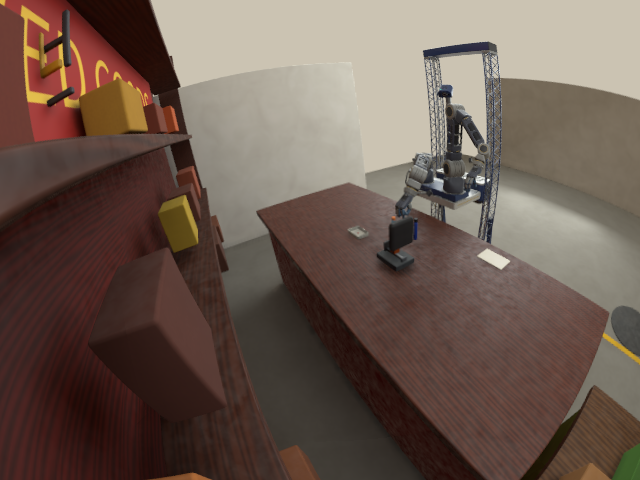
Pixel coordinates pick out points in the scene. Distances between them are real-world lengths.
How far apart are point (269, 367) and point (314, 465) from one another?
0.796 meters

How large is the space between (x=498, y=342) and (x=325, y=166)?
322.6 centimetres

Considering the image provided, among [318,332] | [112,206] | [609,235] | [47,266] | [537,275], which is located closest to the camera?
[47,266]

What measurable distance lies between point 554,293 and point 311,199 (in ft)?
6.271

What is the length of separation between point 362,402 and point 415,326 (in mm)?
823

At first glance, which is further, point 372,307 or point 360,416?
point 360,416

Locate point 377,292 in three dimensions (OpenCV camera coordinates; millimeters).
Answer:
(250, 228, 1081)

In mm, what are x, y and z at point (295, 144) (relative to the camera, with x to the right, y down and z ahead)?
(-325, -1269, 3239)

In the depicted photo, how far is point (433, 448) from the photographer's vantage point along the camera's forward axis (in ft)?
2.227

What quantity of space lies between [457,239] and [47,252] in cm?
173.6

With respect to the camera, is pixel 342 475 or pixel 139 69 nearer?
pixel 342 475

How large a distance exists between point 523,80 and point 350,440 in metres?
6.792

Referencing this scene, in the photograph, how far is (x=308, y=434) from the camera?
119.7 centimetres

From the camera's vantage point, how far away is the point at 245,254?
3.162 meters

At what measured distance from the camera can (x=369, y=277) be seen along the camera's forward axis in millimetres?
1179

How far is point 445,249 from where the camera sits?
126.5 cm

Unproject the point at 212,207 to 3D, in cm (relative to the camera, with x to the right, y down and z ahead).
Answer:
(-137.9, -41.7, 307.9)

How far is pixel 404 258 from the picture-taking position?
1156mm

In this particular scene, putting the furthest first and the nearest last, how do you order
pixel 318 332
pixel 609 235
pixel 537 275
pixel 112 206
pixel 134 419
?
1. pixel 609 235
2. pixel 318 332
3. pixel 537 275
4. pixel 112 206
5. pixel 134 419

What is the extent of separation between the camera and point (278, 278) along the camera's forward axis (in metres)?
2.619

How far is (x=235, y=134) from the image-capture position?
285.0cm

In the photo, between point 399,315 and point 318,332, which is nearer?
point 399,315

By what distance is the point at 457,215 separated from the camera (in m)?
3.214
